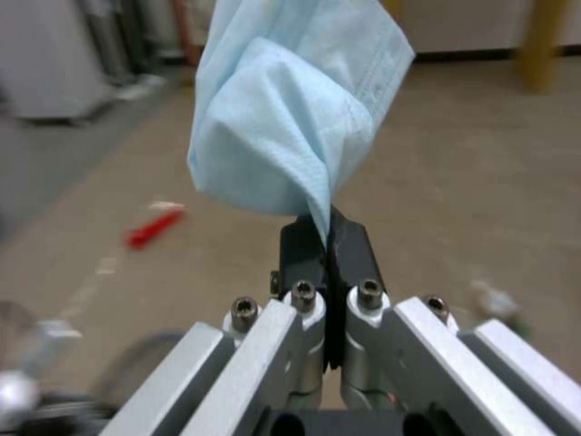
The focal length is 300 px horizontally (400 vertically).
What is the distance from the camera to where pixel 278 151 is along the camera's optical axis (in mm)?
115

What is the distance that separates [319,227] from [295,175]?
1.8 cm

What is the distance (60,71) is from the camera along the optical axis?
1.859m

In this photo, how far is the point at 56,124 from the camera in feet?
6.886

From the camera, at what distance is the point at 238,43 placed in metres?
0.124

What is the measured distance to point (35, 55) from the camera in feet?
6.107

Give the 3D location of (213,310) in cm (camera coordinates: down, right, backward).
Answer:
(17.5, -20.1, -75.3)

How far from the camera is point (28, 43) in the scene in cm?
183.5

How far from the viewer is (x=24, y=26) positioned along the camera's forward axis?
1.785 metres

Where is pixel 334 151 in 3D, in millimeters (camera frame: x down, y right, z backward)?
(-20, 17, -119)

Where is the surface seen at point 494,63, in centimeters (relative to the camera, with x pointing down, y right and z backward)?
(-70.2, 122.0, -177.3)

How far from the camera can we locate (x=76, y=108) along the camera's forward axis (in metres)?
1.955

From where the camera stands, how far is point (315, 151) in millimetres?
118
